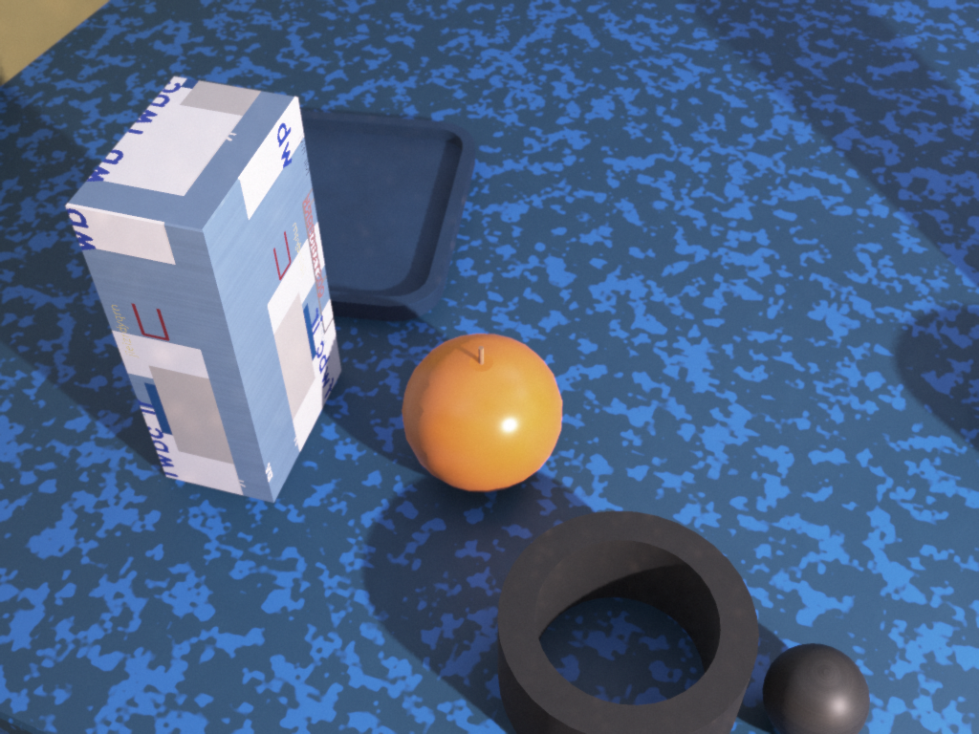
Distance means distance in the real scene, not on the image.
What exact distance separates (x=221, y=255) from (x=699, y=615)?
254mm

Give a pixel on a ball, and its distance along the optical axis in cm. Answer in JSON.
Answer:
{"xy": [815, 692], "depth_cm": 44.6}

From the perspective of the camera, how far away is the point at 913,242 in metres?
0.69

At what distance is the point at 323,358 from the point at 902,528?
0.30 metres

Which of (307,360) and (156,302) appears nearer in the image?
(156,302)

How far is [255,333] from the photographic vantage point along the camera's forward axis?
49.5 cm

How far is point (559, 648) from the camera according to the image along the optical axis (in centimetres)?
50.5

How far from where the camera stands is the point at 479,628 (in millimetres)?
512

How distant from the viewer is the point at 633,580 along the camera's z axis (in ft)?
1.67

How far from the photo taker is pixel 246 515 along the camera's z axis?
1.821ft

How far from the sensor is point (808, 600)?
0.52m

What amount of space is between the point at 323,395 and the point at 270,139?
17.0 centimetres

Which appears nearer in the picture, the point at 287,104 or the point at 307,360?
the point at 287,104

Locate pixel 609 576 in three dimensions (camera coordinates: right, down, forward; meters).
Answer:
(0.054, 0.095, 0.508)

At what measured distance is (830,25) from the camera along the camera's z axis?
852mm

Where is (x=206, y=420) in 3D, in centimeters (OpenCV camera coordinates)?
(-13.2, 2.5, 52.2)

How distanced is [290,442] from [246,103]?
0.17 meters

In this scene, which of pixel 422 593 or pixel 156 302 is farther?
pixel 422 593
